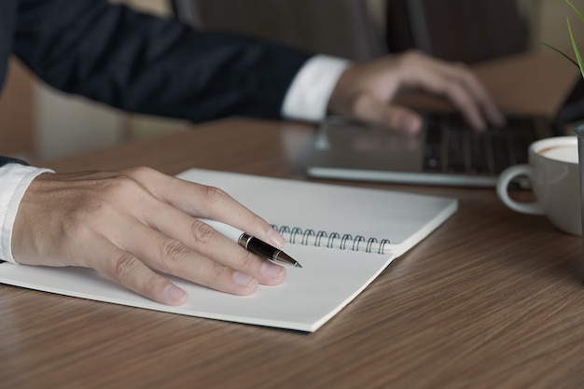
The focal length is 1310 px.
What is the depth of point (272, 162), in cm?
110.7
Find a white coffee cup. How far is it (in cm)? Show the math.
Pixel: (549, 183)
Opposite edges: (540, 140), (561, 229)
Span in pixels = √((561 - 540)² + (229 - 140)²) = 91 px
True span ≈ 6.4 cm
Distance = focal length · true span / span in pixels = 1310 · 6.4 / 91 = 92.1 cm
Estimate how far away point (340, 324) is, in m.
0.79
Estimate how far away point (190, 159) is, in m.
1.11
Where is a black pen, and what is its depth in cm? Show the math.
Pixel: (253, 243)
Opposite edges: (199, 219), (300, 267)
Span in pixels = √((300 - 199)² + (267 - 219)²) = 112 px
True span ≈ 7.1 cm
Distance = focal length · true span / span in pixels = 1310 · 7.1 / 112 = 83.0 cm
